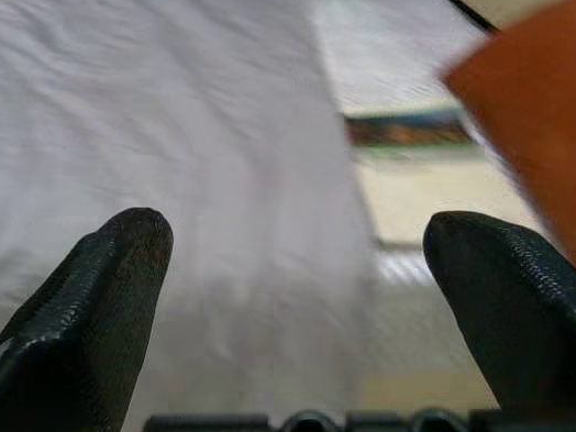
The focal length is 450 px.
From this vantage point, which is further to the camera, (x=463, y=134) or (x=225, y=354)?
(x=463, y=134)

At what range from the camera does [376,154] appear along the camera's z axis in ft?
2.03

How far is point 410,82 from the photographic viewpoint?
79.0 centimetres

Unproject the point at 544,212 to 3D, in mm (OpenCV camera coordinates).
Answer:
(305, -4, 540)

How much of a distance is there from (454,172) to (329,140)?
0.17 meters

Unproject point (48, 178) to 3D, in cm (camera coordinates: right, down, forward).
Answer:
(-27.4, -4.3, 50.1)

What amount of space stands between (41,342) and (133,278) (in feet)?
0.07

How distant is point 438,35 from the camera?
3.108 feet

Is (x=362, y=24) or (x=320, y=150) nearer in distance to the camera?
(x=320, y=150)

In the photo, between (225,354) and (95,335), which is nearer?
(95,335)

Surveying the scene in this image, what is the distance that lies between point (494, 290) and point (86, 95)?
690 millimetres

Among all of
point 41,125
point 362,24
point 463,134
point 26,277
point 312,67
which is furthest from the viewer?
point 362,24

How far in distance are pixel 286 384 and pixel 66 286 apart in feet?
1.50

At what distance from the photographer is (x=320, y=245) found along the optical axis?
49.8 centimetres

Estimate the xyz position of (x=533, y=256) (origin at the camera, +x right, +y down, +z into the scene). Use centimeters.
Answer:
(3.9, 0.6, 7.3)

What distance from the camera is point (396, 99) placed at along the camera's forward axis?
2.441 ft

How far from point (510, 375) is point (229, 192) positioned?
1.470 ft

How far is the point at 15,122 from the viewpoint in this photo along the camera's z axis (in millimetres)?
582

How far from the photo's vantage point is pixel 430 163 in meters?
0.61

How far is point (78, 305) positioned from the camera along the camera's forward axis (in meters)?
0.06

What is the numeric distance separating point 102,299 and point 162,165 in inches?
19.17

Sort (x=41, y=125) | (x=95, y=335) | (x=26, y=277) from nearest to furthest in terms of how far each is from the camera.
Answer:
1. (x=95, y=335)
2. (x=26, y=277)
3. (x=41, y=125)

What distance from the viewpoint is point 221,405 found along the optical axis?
49.1 centimetres
